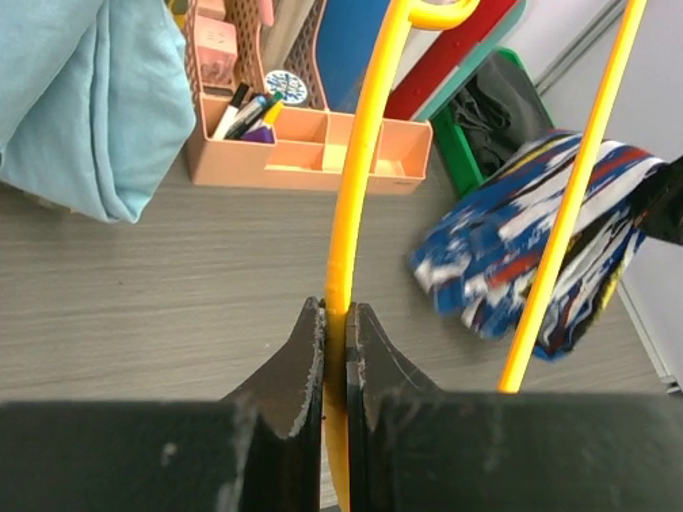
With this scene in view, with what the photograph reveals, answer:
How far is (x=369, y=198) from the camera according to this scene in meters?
0.76

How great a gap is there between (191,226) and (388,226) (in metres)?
0.27

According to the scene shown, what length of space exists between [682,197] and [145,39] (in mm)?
450

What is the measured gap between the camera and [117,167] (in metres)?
0.43

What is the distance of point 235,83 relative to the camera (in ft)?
2.44

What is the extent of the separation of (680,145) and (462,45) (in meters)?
0.50

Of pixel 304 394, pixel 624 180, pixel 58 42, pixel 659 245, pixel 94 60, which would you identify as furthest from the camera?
pixel 659 245

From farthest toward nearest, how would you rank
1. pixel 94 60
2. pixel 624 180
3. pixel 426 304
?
pixel 426 304 > pixel 624 180 > pixel 94 60

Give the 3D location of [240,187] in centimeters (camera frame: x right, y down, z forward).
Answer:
(-12.9, -8.8, 68.2)

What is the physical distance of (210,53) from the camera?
2.280 ft

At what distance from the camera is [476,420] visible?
0.03 m

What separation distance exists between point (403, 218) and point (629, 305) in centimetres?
45.3

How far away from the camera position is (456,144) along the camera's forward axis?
83.2 cm

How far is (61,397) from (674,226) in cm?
57.7

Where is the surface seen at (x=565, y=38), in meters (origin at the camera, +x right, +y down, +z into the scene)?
(0.451, -0.437, 1.039)

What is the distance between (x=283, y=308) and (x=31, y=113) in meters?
0.33

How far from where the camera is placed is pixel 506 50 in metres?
0.99

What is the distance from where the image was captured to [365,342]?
10.6 cm

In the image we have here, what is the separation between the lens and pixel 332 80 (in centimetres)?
74.6

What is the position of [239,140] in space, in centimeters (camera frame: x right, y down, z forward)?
(-12.3, -14.0, 64.0)

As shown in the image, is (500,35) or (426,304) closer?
(500,35)

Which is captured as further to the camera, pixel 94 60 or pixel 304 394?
pixel 94 60
